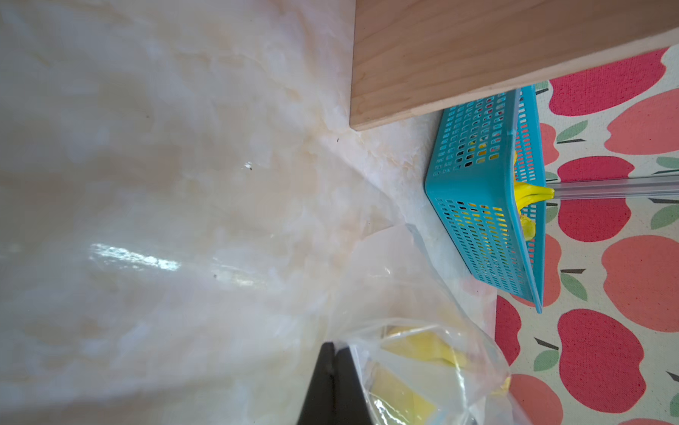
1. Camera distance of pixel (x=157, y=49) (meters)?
Looks like 0.123 m.
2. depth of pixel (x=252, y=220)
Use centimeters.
Looks like 16.0 cm.
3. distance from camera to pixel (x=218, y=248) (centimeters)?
About 14.4 cm.
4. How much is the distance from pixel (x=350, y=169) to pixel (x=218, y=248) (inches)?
My estimate is 5.2 in.
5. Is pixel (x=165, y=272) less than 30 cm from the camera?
yes
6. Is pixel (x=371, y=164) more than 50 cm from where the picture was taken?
no
